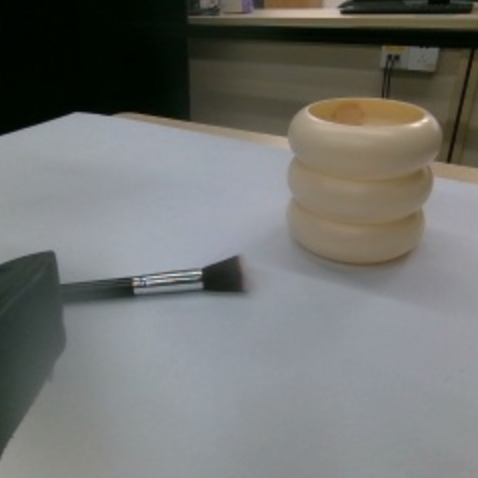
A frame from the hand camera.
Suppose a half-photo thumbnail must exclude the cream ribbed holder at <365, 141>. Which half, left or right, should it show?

Left.

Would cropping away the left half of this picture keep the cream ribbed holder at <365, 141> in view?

Yes.

